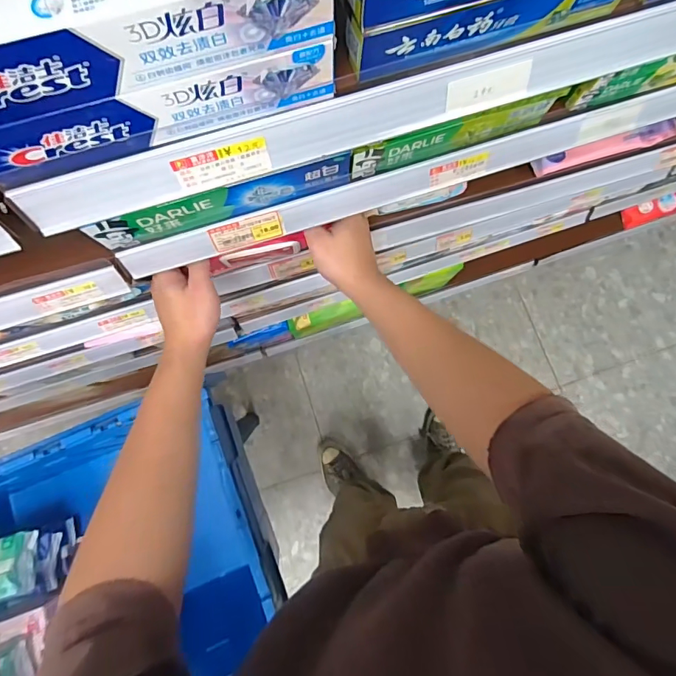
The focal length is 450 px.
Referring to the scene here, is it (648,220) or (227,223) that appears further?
(648,220)

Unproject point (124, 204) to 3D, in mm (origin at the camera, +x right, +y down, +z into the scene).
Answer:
(-156, -99, 309)

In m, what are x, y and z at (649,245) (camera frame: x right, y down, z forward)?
(1.216, -0.385, 1.767)

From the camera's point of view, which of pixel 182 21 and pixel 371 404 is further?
pixel 371 404

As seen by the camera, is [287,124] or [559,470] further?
[559,470]

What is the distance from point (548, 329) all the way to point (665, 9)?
151.3 centimetres

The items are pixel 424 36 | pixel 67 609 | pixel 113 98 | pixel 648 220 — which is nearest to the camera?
pixel 113 98

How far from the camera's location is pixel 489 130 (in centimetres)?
41.4

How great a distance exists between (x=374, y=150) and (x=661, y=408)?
174.7 centimetres

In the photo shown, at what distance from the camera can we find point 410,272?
1.162m

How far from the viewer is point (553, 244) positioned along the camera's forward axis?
146.9 centimetres

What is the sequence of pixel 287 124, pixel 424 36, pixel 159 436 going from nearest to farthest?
pixel 424 36 < pixel 287 124 < pixel 159 436

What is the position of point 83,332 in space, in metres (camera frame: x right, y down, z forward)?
(-0.359, -0.015, 0.629)

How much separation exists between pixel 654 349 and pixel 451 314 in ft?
2.462

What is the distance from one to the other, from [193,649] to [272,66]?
889 millimetres

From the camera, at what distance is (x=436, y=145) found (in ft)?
1.329

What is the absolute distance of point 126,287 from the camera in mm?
463

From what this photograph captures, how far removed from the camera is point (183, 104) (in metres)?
0.233

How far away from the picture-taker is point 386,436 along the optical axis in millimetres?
1609

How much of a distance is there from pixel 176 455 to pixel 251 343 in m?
0.769

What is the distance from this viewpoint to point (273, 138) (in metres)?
0.279

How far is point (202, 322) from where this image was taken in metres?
0.475

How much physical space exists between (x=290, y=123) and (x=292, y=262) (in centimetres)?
33.7
